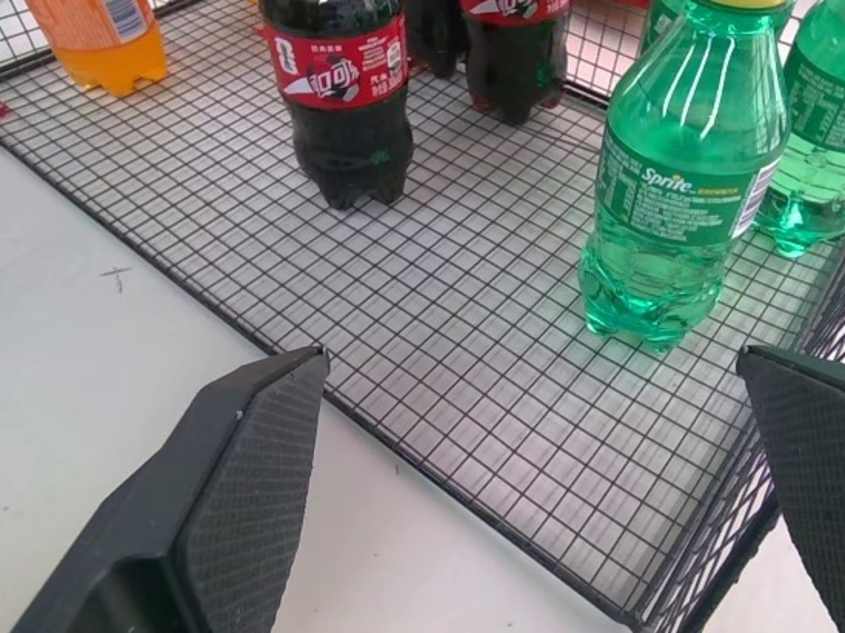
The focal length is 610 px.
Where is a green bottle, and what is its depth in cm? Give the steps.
Position in the image: (685, 165)
Opposite edges: (605, 128), (779, 160)
Size in the image = √((779 - 605)² + (160 - 128)²) = 177 px
Actual size ≈ 6.2 cm
Depth = focal length × actual size / size in the image = 610 × 6.2 / 177 = 21.4 cm
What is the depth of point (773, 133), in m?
0.203
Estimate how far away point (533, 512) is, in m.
0.230
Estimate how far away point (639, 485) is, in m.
0.238
